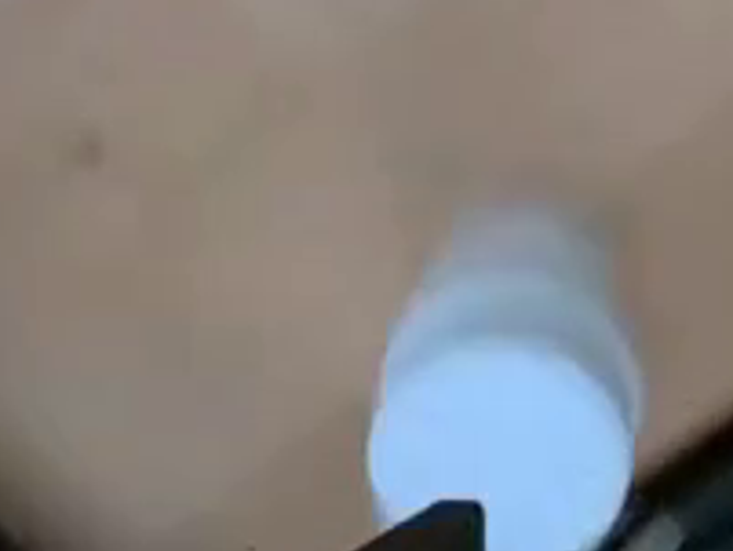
Give me the depth of the spot at pixel (643,27). No need to be exact.

21 cm or so.

depth of the spot at pixel (479,253)
No need to be exact.

22 cm.

What distance is there between the spot at pixel (454,202) and the spot at pixel (650,479)? No need to be exact.

I'd say 7 cm.

Say the depth of the spot at pixel (643,421). No need to be exact.

It's about 23 cm away.

Judging from the image, how far is the spot at pixel (698,516) from the spot at pixel (1,322)? No need to be exact.

I get 14 cm.

How far off is the spot at pixel (698,516) from whoever took this picture? No need to be exact.

Roughly 23 cm.

